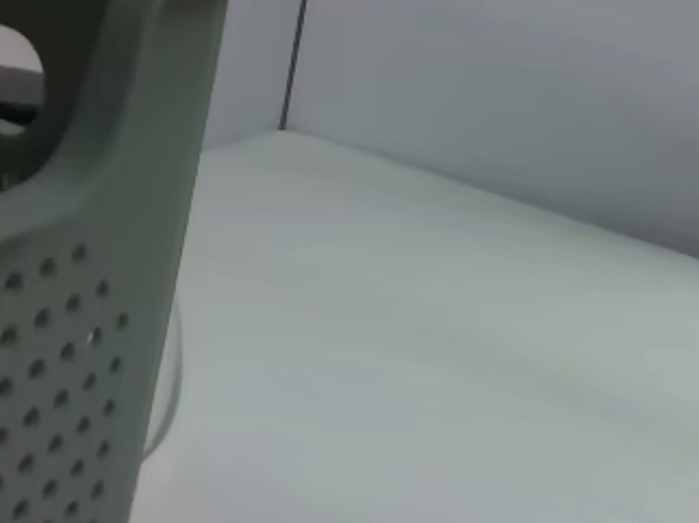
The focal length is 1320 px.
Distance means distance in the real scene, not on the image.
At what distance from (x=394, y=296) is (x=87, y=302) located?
39.5cm

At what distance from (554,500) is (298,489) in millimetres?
96

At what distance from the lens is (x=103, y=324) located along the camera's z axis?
25.8 centimetres

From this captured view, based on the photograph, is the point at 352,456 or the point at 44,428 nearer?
the point at 44,428

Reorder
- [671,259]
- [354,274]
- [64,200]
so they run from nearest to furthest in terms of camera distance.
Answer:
1. [64,200]
2. [354,274]
3. [671,259]

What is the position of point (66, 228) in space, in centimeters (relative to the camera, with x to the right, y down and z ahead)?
(-4.9, -0.5, 23.1)

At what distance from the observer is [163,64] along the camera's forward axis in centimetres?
24.3

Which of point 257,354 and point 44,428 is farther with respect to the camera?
point 257,354

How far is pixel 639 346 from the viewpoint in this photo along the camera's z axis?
0.637m

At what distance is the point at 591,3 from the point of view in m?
0.799

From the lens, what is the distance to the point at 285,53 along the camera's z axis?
85.8 cm

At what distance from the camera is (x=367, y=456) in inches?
18.88

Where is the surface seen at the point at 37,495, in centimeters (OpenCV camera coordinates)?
(-5.9, 4.5, 25.4)

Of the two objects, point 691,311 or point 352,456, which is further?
point 691,311

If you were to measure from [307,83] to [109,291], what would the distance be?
626mm

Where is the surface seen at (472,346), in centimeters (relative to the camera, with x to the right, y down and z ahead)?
(5.6, 3.8, 59.7)

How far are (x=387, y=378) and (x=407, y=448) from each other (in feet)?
0.188

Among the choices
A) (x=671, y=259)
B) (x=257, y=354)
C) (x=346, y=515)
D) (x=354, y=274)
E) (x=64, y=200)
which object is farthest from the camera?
(x=671, y=259)

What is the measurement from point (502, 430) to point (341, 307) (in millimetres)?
119

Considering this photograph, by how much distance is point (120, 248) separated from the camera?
25.4cm

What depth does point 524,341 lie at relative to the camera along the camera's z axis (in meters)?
0.612

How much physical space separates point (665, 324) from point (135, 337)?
0.446 m

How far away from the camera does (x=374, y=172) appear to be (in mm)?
827
